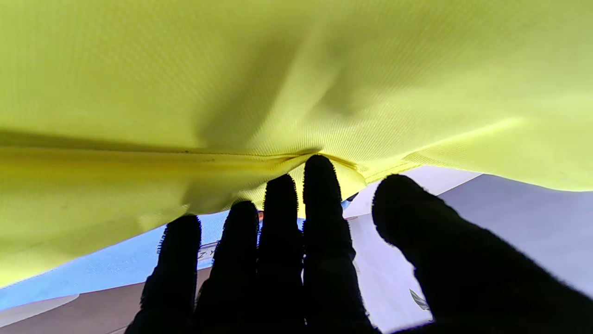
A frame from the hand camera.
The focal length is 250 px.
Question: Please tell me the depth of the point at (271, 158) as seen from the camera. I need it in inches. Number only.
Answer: 4.3

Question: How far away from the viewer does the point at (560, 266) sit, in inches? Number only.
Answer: 27.7

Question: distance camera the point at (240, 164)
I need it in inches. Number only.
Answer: 3.9

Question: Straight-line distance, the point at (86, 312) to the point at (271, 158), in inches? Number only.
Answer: 18.8

